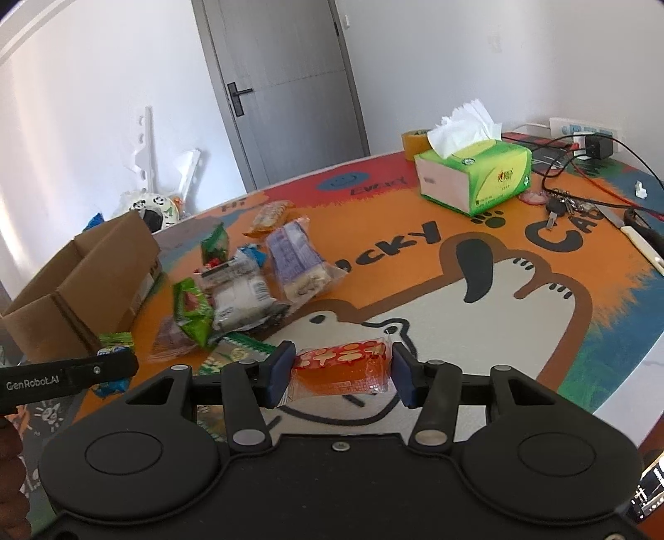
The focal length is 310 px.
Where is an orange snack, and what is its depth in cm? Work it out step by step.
Pixel: (342, 366)
Edge pixels: (337, 345), (341, 395)
Apparent span = √((341 − 337)² + (395 − 345)²) = 50 px
Physical span ≈ 2.1 cm
Distance from the camera = focal length × physical span ÷ apparent span = 310 × 2.1 ÷ 50 = 13.0 cm
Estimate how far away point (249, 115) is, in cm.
169.8
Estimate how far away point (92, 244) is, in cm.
35.5
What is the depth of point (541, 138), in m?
0.582
